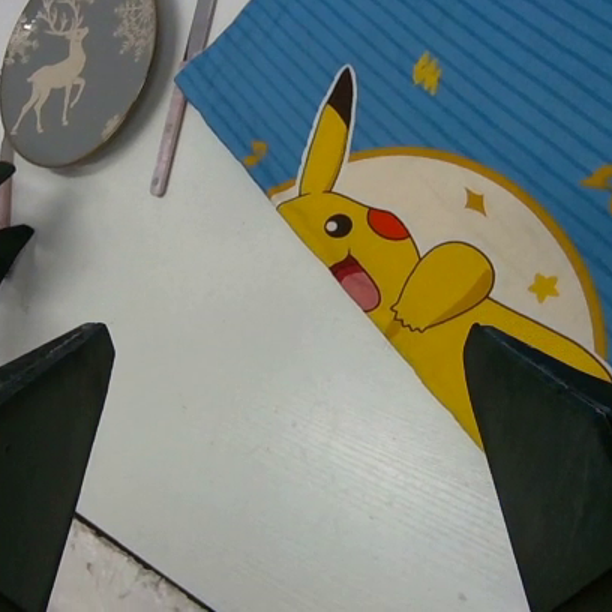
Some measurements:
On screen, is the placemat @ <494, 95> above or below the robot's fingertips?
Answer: above
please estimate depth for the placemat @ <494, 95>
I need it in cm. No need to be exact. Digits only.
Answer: 36
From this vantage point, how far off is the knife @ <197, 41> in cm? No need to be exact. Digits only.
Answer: 49
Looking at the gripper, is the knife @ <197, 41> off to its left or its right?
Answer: left
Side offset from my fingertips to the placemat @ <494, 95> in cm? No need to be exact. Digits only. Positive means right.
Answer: +13
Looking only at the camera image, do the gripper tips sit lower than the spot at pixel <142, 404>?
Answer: no
